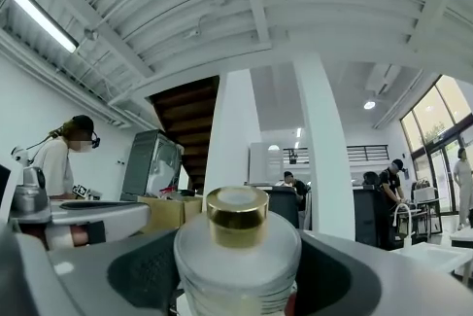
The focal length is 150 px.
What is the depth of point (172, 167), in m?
1.89
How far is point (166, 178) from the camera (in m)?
1.75
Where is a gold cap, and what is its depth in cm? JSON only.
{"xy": [235, 210], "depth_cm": 5.7}
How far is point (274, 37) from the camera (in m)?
1.29
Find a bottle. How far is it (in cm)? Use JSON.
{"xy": [237, 253], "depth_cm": 6.0}
